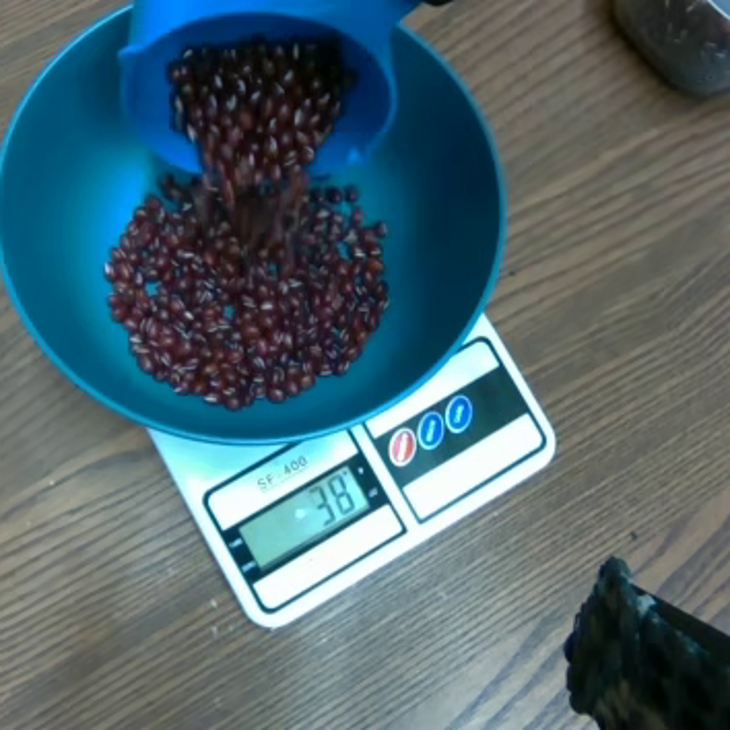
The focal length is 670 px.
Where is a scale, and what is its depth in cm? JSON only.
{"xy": [312, 508], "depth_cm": 27.7}
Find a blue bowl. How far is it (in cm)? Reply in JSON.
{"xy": [77, 168], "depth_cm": 25.8}
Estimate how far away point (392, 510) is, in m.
0.280
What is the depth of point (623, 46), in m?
0.360
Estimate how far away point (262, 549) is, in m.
0.273
